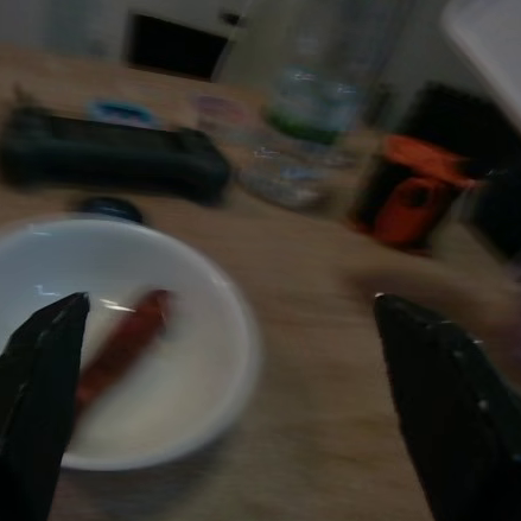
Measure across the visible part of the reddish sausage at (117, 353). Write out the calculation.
Real size ≈ 2.0 cm
Edge pixels: (104, 341), (132, 366)
Apparent size = √((132 - 104)² + (366 - 341)²) = 38 px
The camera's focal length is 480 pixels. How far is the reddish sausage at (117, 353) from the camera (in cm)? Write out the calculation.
Depth = focal length · real size / apparent size = 480 · 2.0 / 38 = 25.3 cm
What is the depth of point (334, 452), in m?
0.259
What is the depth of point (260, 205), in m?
0.450
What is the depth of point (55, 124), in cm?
39.3
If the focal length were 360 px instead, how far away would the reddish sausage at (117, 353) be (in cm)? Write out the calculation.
Depth = focal length · real size / apparent size = 360 · 2.0 / 38 = 18.9 cm
